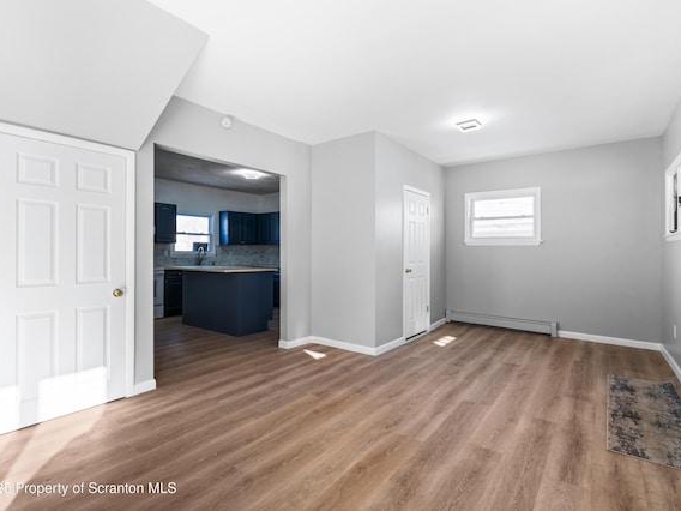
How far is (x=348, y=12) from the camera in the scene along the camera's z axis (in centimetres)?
227

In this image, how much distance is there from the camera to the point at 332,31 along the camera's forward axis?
247 centimetres

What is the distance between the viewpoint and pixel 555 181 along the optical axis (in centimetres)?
528

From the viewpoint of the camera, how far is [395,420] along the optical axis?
271 cm

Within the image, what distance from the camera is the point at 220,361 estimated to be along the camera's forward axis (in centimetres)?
418

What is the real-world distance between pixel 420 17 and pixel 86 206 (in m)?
2.86

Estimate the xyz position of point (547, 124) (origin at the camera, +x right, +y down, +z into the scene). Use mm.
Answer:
(2454, -1554, 4167)

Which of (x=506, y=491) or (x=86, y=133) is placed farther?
(x=86, y=133)

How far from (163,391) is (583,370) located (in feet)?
14.0

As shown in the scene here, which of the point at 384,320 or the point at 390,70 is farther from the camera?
the point at 384,320

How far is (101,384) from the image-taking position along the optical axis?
3.02m

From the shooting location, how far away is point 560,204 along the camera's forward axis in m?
5.26

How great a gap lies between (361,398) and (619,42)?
337cm

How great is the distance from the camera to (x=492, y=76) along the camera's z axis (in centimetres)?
305

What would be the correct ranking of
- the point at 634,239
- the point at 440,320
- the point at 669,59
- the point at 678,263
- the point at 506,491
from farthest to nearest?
the point at 440,320, the point at 634,239, the point at 678,263, the point at 669,59, the point at 506,491

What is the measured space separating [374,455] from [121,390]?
7.47 feet

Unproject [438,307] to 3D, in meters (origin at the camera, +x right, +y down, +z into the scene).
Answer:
(1.69, 0.90, 6.11)

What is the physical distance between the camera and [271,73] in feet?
10.1

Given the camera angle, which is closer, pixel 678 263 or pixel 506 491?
pixel 506 491

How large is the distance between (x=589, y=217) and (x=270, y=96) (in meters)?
4.63

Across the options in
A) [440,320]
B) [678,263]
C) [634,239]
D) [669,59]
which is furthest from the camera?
[440,320]

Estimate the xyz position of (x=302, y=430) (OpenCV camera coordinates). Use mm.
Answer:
(-267, 1250, 2576)

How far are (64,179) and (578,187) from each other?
19.8 feet
